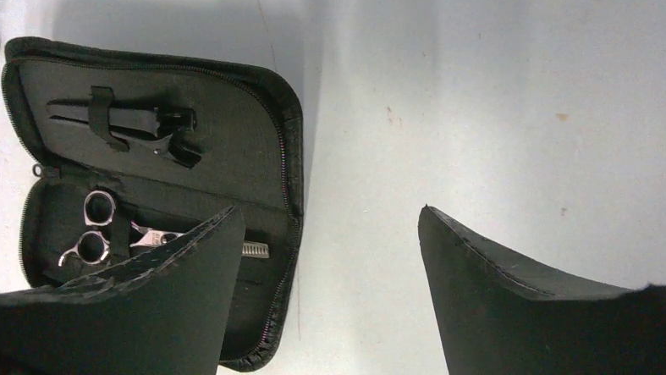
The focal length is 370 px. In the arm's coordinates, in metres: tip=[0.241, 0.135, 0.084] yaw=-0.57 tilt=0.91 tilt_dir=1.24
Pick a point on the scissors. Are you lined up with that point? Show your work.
Scissors: at (90, 248)
Spot straight below the gripper: (366, 200)
Offset right in the picture ~ -0.200 m
Offset up in the picture ~ -0.039 m
Picture right, in the arm's axes = (cos(yaw), sin(yaw)) = (cos(-0.57), sin(-0.57)) = (0.842, -0.540)
Picture up, in the arm's axes = (-sin(yaw), cos(yaw)) = (0.540, 0.842)
Move = offset right * picture right + offset up * picture up = -0.200 * (0.842, -0.540) + (-0.039) * (0.540, 0.842) = (-0.189, 0.075) m
Target = tip + move = (0.241, 0.135) + (-0.189, 0.075) = (0.052, 0.210) m
Length of the move = sqrt((-0.189)**2 + 0.075**2) = 0.203 m
Lined up (within 0.02 m)? 0.203 >= 0.02, so no
